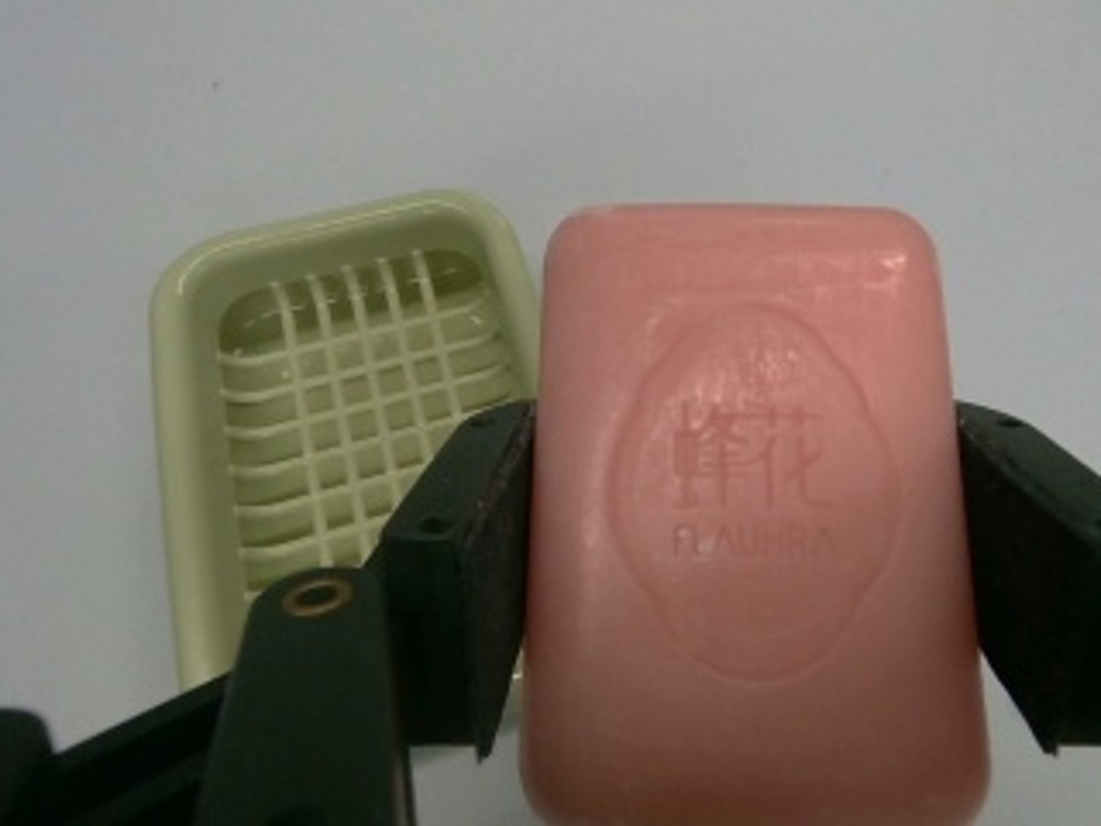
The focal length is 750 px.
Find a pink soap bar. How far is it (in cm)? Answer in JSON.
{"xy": [755, 686], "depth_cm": 7.4}
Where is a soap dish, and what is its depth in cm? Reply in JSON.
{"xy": [345, 321], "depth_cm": 18.6}
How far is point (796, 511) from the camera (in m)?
0.08
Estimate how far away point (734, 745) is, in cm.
7.3
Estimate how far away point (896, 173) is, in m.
0.24
